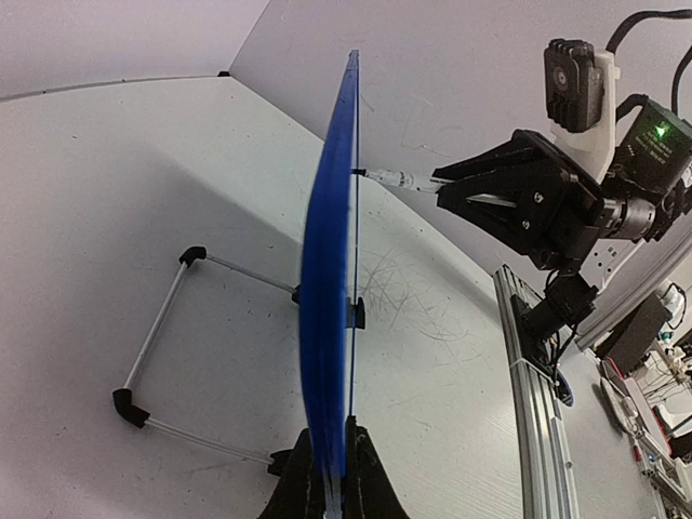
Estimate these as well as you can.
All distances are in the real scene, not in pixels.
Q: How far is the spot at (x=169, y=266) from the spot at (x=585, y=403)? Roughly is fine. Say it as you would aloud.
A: seven hundred thirty-nine millimetres
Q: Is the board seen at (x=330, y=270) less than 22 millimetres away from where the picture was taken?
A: nope
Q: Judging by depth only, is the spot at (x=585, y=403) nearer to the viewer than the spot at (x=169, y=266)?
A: nope
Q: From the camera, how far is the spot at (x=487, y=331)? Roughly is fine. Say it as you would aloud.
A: five hundred twenty-eight millimetres
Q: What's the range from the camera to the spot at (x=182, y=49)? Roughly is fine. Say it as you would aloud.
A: five hundred fifty millimetres
